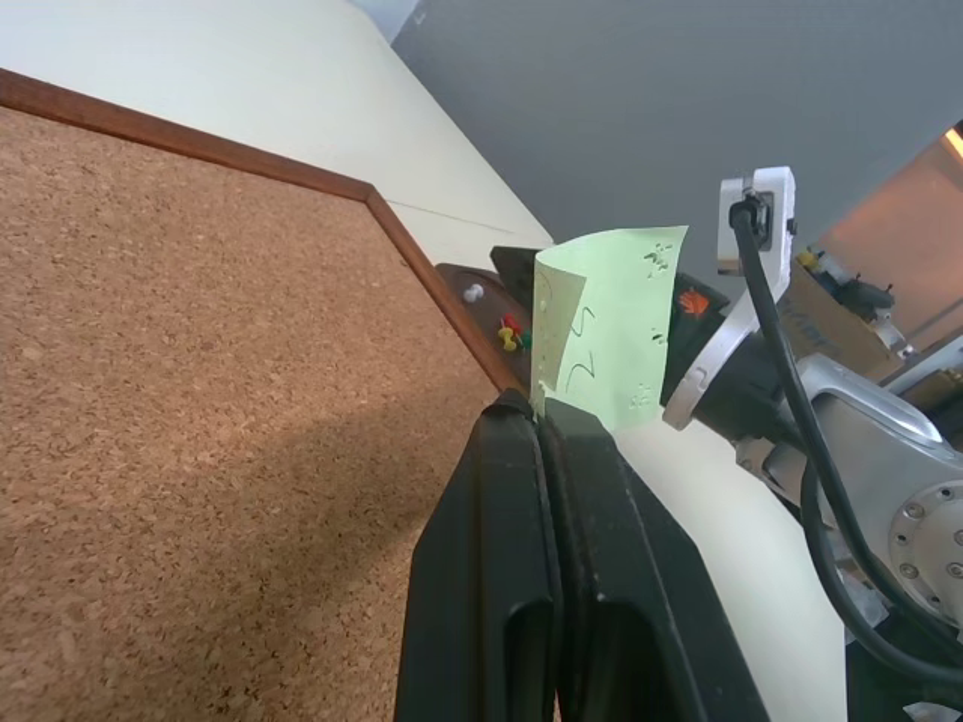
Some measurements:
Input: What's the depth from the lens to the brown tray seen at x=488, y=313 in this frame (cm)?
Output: 32.3 centimetres
